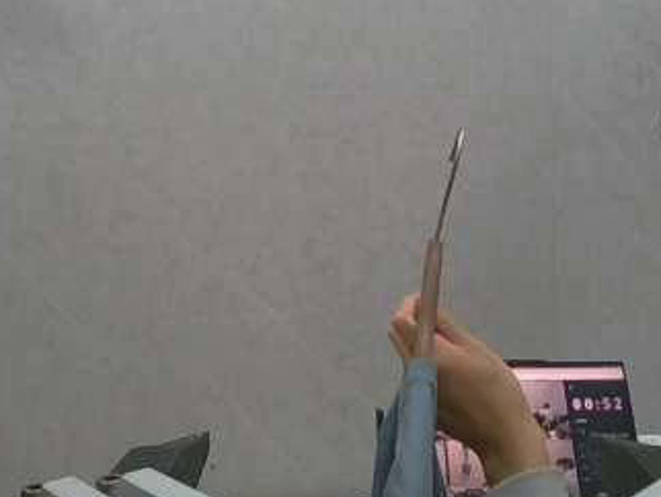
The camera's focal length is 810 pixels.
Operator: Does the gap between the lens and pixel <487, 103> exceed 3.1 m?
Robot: No
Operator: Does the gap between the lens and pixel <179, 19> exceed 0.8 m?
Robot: Yes
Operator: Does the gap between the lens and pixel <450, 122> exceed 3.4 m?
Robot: No
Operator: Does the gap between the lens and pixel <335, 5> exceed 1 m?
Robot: Yes
